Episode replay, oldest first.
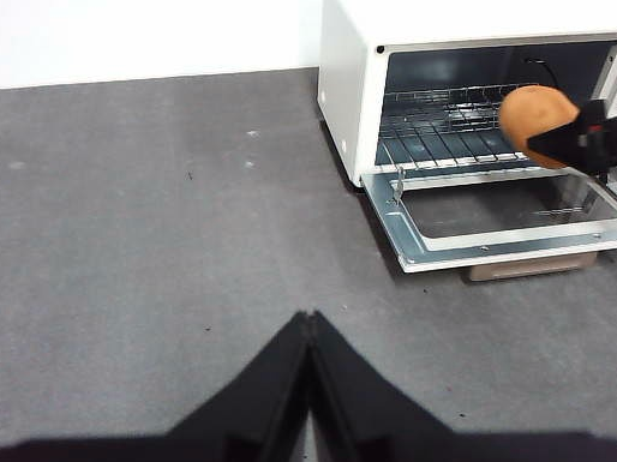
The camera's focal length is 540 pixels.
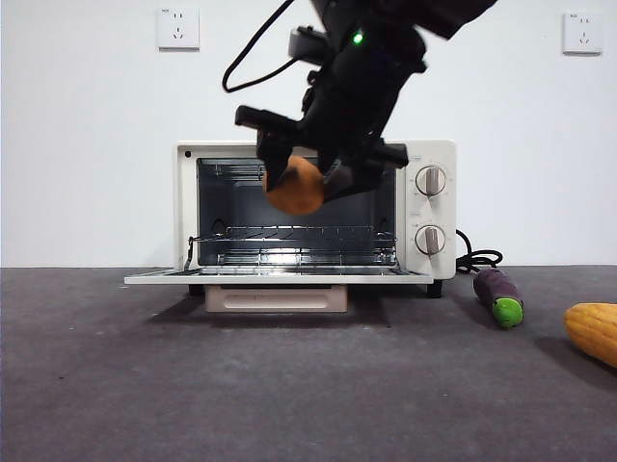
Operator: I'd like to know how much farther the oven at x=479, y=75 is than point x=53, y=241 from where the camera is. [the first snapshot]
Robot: Looks like 0.192 m.
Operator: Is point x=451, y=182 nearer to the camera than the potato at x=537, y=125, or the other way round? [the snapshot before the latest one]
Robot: I'd say the potato at x=537, y=125.
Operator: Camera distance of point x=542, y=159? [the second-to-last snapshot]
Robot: I'd say 0.538 m.
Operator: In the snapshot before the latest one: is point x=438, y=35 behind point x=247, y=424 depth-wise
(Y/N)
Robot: Y
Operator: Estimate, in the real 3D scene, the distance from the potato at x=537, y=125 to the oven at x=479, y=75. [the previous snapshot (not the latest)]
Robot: 0.282 m or so.
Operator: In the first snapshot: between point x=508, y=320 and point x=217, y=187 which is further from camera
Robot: That's point x=217, y=187.
